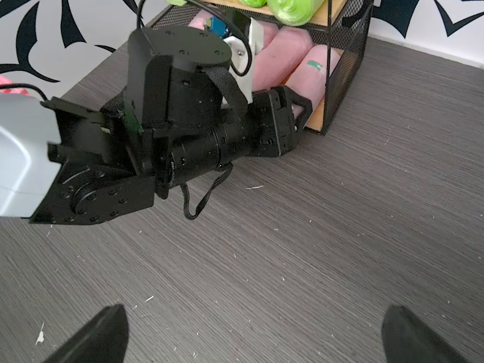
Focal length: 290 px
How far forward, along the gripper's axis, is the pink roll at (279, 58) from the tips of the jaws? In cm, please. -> Approx. 37.0 cm.
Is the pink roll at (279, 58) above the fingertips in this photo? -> Yes.
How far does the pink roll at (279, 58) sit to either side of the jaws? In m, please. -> 0.025 m to the right.
